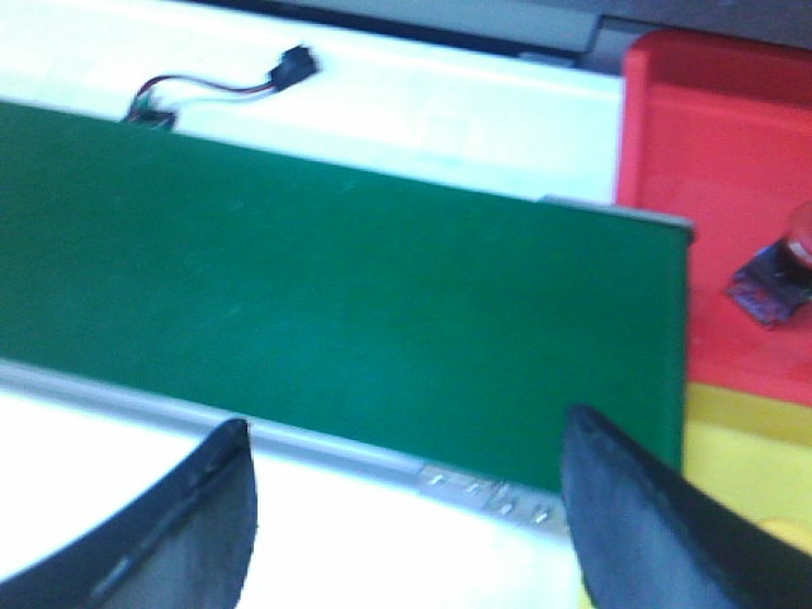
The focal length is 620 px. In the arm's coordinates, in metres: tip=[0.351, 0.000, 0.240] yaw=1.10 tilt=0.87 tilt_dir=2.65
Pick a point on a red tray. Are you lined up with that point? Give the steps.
Red tray: at (717, 114)
Where the gripper would land, going straight down: (410, 574)
Offset right in the image ~ 0.222 m
Offset up in the image ~ 0.290 m
Image right, in the arm's axes = (cos(yaw), sin(yaw)) = (cos(1.10), sin(1.10)) = (0.454, 0.891)
Image up, in the arm's axes = (-sin(yaw), cos(yaw)) = (-0.891, 0.454)
Move = offset right * image right + offset up * image up = 0.222 * (0.454, 0.891) + 0.290 * (-0.891, 0.454) = (-0.158, 0.329) m
New position = tip + move = (0.351, 0.000) + (-0.158, 0.329) = (0.193, 0.329) m
Distance to move = sqrt((-0.158)**2 + 0.329**2) = 0.365 m
Lined up (within 0.02 m)? 0.365 >= 0.02, so no
